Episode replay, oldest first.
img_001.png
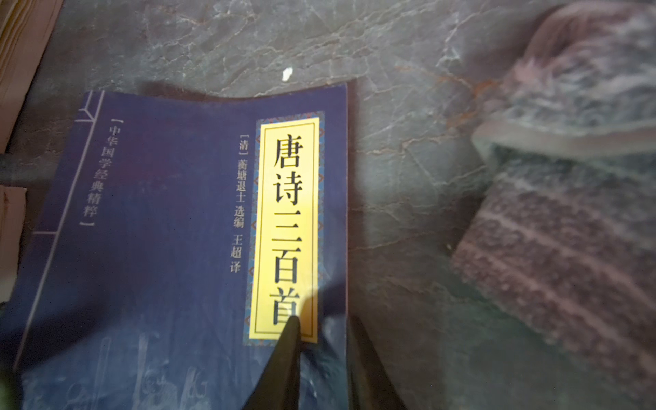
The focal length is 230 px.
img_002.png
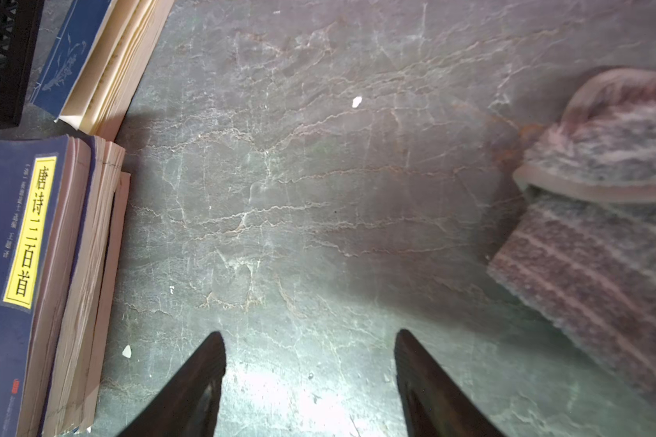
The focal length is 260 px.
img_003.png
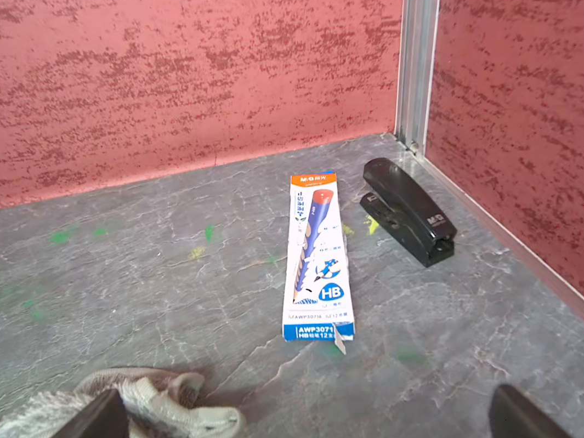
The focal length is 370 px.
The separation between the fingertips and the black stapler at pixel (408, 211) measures 24.7 cm.
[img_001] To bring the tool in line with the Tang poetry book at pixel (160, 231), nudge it left.
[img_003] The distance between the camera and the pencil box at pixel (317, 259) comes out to 30.4 cm.
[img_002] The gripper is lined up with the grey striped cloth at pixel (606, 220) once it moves 11.6 cm to the right and 3.6 cm up.
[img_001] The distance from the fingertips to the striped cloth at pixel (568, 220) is 8.7 cm.
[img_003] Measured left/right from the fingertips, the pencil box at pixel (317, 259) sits 0.9 cm to the right.
